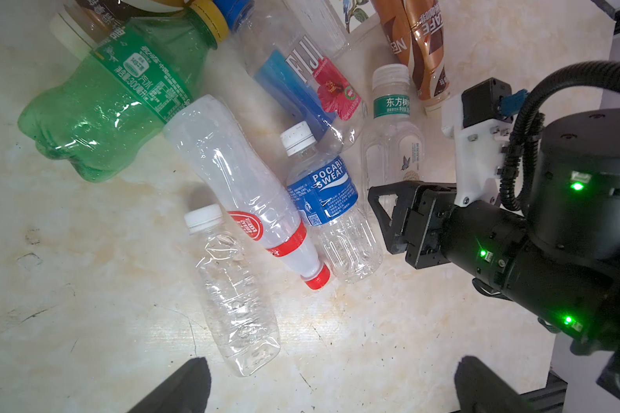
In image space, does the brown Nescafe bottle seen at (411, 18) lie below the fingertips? no
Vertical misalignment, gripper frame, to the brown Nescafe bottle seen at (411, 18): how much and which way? 14.4cm up
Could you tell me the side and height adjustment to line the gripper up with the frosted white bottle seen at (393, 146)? 6.9cm to the right, 3.3cm up
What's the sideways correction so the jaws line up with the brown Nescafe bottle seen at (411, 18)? 8.8cm to the right
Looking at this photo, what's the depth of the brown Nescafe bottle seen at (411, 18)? 27.5cm
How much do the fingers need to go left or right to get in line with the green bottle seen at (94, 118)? 16.1cm to the left
